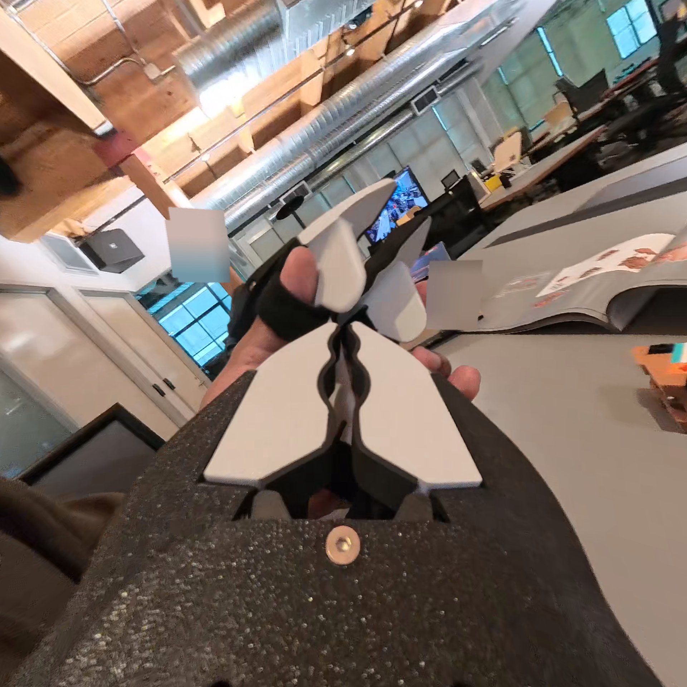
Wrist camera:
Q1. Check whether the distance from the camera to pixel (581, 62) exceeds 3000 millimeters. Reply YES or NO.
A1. YES

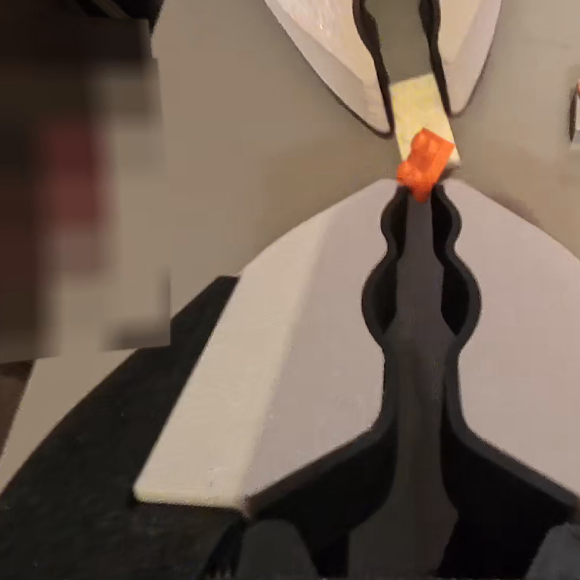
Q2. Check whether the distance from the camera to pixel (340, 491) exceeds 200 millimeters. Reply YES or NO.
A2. NO

